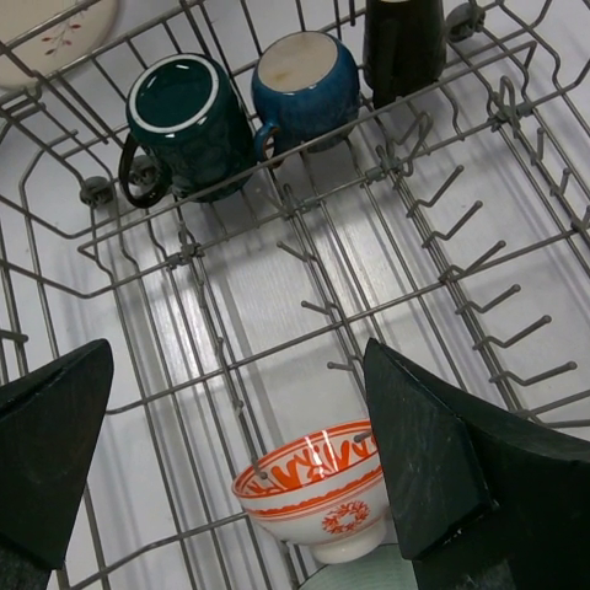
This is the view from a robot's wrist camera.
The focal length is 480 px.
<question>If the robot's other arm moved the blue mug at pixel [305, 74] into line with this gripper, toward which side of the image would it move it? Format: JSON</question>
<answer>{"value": "left"}</answer>
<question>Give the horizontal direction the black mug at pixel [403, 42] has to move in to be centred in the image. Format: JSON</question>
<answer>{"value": "left"}</answer>
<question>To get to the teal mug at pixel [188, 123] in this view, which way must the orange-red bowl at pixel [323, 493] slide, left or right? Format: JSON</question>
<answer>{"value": "left"}</answer>
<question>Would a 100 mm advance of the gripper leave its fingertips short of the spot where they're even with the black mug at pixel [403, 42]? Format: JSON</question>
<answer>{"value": true}</answer>
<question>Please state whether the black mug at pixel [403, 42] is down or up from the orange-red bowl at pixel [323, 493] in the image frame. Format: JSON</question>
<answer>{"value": "up"}</answer>
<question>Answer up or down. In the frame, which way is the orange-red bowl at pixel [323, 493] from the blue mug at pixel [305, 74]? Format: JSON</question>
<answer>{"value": "down"}</answer>
